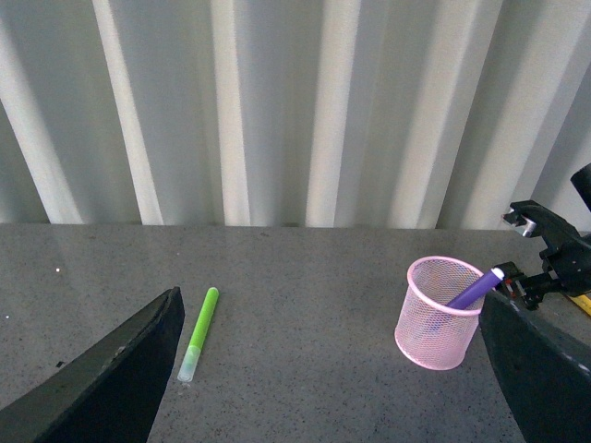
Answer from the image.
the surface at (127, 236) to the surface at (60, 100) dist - 22.8 centimeters.
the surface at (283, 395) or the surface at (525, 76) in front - The surface at (283, 395).
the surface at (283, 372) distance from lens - 39.8 centimeters.
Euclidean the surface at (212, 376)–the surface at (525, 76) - 60.3 centimeters.
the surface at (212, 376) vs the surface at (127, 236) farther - The surface at (127, 236).
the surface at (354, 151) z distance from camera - 59.4 centimeters.
